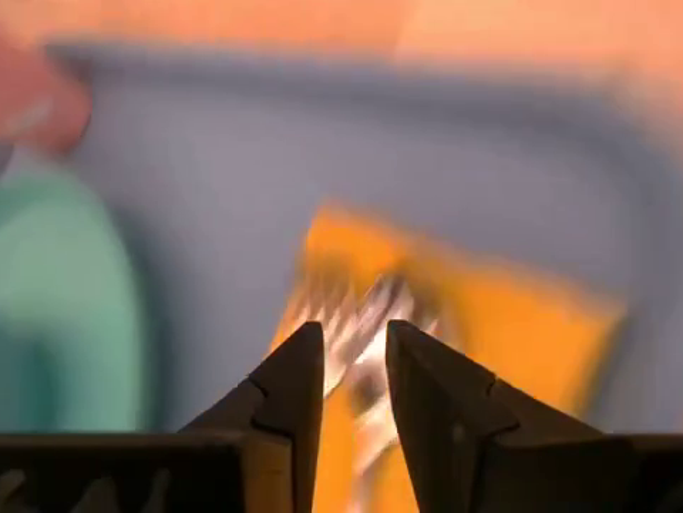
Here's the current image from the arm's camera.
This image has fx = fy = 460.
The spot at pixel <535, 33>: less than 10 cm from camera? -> nope
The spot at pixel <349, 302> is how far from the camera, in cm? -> 18.8 cm
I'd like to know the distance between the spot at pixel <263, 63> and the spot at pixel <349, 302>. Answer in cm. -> 12.8 cm
